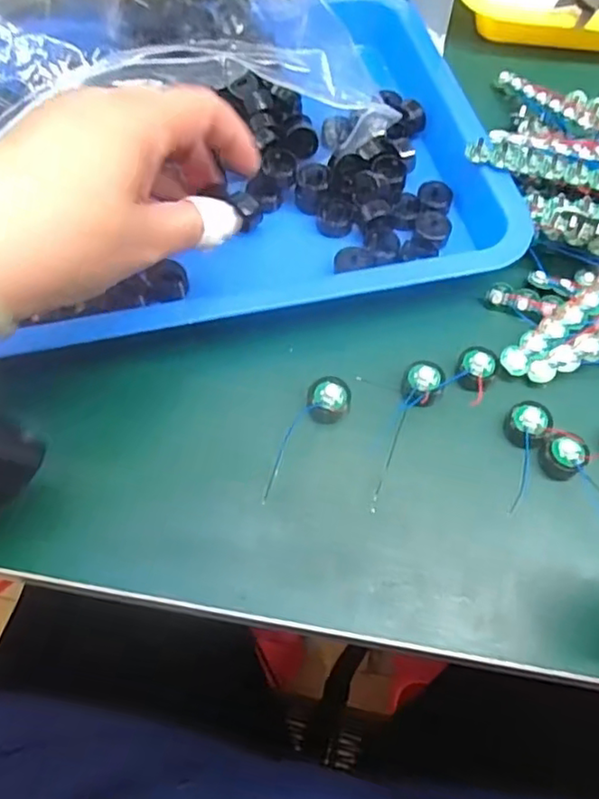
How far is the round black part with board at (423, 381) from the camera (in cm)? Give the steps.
Edge pixels: (422, 360), (422, 407)
True size ≈ 2.4 cm
Apparent size = 407 - 360 = 47 px
Focal length ≈ 620 px
Distance = focal length × true size / apparent size = 620 × 2.4 / 47 = 31.7 cm
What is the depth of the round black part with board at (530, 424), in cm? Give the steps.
Edge pixels: (503, 423), (553, 423)
True size ≈ 2.5 cm
Apparent size = 553 - 503 = 50 px
Distance = focal length × true size / apparent size = 620 × 2.5 / 50 = 31.0 cm
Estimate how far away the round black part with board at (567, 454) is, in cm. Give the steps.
Edge pixels: (538, 456), (589, 456)
True size ≈ 2.5 cm
Apparent size = 589 - 538 = 51 px
Distance = focal length × true size / apparent size = 620 × 2.5 / 51 = 30.4 cm
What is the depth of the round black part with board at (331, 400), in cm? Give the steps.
Edge pixels: (328, 376), (328, 424)
True size ≈ 2.4 cm
Apparent size = 424 - 376 = 48 px
Distance = focal length × true size / apparent size = 620 × 2.4 / 48 = 31.0 cm
